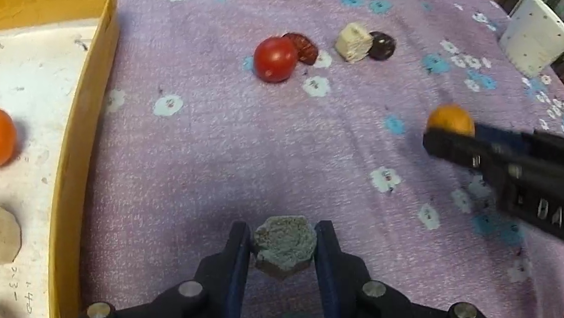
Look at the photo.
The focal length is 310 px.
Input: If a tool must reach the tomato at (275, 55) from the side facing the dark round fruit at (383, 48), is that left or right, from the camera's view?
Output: Right.
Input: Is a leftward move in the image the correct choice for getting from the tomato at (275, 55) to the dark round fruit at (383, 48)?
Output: No.
